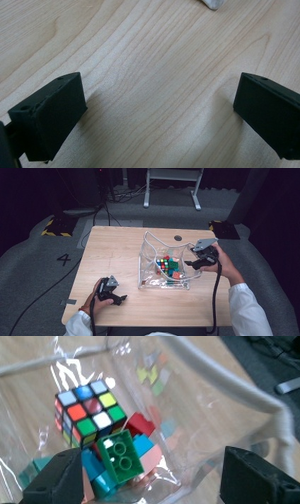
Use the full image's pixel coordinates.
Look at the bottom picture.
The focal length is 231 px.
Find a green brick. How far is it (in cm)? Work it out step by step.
Location: (120, 456)
Opposite edges: (111, 434), (128, 480)
Span in pixels = sqrt((128 - 111)^2 + (480 - 434)^2) = 49 px
Real span: about 5.0 cm
Depth = focal length * real span / span in pixels = 231 * 5.0 / 49 = 23.6 cm
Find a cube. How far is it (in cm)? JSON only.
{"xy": [89, 414], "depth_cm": 23.2}
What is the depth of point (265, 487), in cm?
7.1
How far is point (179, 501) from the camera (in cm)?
28.6
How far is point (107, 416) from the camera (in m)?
0.238
